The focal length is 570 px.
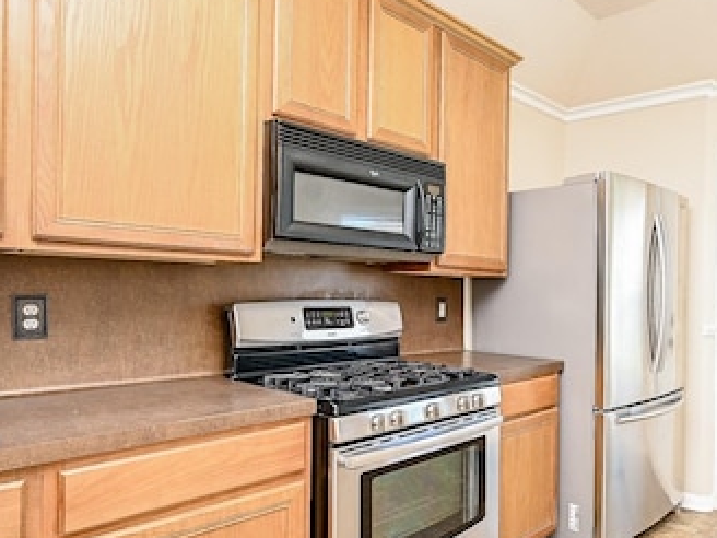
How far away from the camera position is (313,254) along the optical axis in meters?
2.12

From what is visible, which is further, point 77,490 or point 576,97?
point 576,97

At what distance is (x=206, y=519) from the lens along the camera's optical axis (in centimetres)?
153

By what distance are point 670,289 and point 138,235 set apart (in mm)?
2393

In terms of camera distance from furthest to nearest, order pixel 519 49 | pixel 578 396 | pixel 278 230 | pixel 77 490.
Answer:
pixel 519 49, pixel 578 396, pixel 278 230, pixel 77 490

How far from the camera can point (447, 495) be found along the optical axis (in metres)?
1.97

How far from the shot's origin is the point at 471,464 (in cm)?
205

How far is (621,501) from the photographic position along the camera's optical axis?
2.45 meters

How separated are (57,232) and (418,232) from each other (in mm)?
1181

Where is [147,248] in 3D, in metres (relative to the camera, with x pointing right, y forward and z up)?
(-0.55, 1.74, 0.05)

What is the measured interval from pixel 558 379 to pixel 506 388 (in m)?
0.41

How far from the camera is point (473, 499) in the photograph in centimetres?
205

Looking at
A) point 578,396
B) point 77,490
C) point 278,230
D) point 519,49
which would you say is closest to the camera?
point 77,490

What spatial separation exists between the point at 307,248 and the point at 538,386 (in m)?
1.21

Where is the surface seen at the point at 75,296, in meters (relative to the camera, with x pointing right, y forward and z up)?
(-0.81, 1.95, -0.09)

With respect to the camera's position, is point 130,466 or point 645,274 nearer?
point 130,466

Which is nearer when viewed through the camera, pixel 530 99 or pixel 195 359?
pixel 195 359

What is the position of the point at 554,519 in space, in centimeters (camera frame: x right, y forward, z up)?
(93, 253, -119)

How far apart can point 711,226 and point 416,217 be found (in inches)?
75.3

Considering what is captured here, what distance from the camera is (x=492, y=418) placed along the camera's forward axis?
210cm

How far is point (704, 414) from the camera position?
294 centimetres

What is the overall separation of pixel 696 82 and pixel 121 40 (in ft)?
9.48

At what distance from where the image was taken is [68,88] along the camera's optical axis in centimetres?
161
